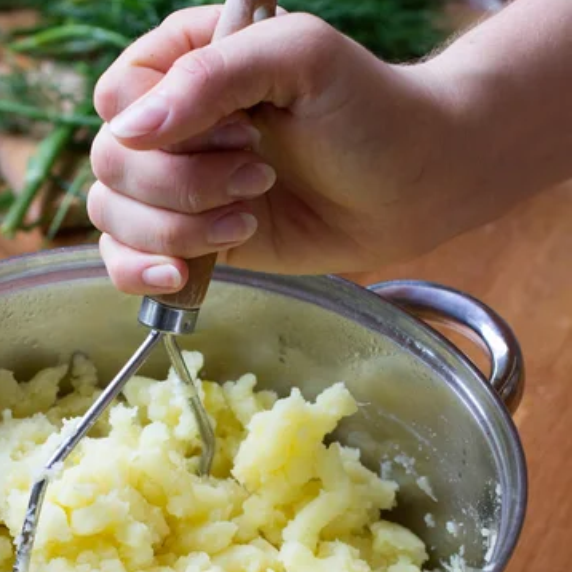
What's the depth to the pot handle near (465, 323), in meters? about 0.606m
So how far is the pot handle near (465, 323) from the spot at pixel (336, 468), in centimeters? about 6.8cm
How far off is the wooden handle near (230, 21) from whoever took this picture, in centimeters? about 54.8cm
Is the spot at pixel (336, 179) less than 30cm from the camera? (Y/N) N
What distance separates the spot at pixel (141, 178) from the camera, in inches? about 22.4in
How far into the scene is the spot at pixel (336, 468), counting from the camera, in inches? about 24.5in
